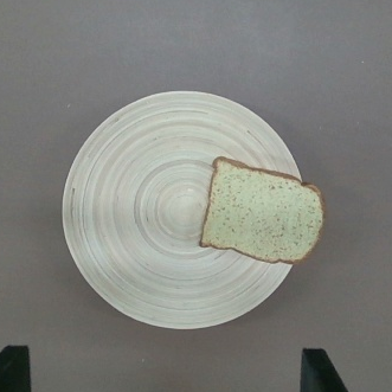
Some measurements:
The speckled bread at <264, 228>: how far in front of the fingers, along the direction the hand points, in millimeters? 390 mm
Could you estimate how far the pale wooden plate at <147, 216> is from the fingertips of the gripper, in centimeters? 43.1 cm
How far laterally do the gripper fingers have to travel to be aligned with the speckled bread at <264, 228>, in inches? right 3.6 in
